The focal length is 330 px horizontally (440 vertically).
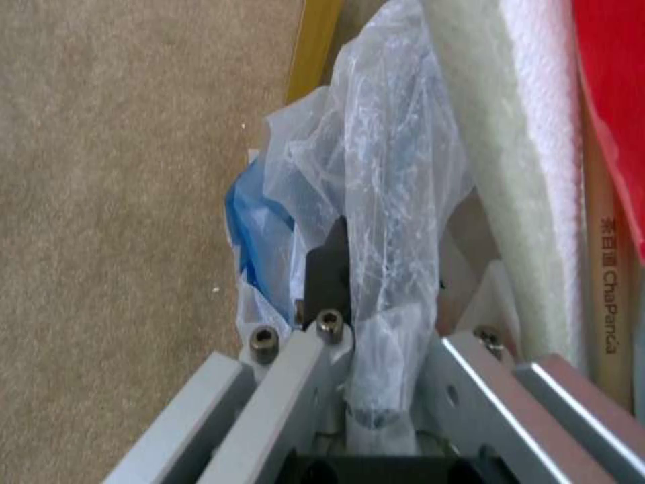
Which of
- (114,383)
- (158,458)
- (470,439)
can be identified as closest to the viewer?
(158,458)

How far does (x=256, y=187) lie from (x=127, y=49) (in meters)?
0.464

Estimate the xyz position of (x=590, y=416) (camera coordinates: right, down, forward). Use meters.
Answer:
(0.057, 0.027, 0.069)

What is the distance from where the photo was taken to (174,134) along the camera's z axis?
467 mm

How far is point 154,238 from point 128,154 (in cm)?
10.0

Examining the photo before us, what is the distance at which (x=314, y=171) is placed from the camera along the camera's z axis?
13.9 centimetres

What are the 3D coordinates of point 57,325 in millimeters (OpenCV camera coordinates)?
(-297, 68, 363)

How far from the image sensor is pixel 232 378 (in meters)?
0.077

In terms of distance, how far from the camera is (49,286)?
37.2 centimetres

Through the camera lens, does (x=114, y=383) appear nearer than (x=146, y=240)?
Yes

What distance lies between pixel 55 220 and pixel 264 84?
314 mm

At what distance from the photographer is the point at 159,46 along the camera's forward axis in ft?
1.653

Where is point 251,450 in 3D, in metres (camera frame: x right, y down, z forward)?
(-0.013, 0.029, 0.061)

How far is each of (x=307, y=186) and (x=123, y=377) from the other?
339mm

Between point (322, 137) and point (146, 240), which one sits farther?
point (146, 240)

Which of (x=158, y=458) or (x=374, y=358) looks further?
(x=374, y=358)

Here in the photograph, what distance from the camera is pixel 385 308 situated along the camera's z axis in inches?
3.76

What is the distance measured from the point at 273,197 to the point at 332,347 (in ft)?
0.243

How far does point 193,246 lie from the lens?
1.412 ft

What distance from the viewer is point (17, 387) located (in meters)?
0.337

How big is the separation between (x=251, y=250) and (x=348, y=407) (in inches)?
3.33

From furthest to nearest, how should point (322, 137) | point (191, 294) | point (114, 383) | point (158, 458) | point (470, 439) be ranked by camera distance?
point (191, 294) → point (114, 383) → point (322, 137) → point (470, 439) → point (158, 458)

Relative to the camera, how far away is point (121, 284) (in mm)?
393
